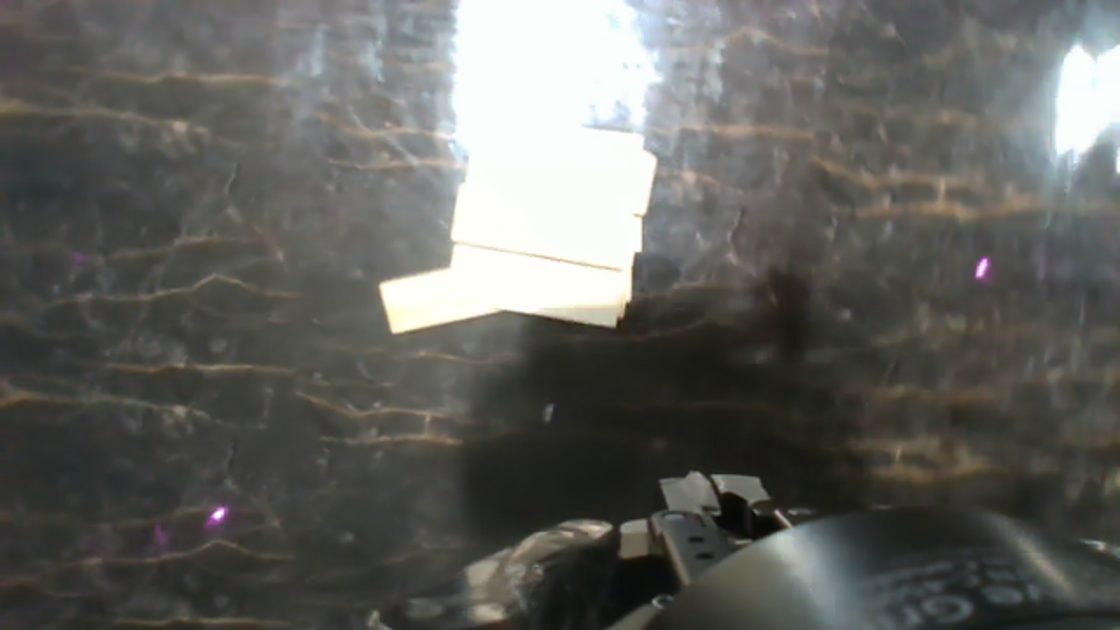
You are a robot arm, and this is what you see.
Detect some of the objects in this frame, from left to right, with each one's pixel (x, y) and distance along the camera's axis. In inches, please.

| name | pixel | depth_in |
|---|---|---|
| white wooden block | [440, 296] | 14.6 |
| white wooden block | [503, 280] | 13.6 |
| white wooden block | [539, 223] | 13.4 |
| white wooden block | [578, 179] | 13.3 |

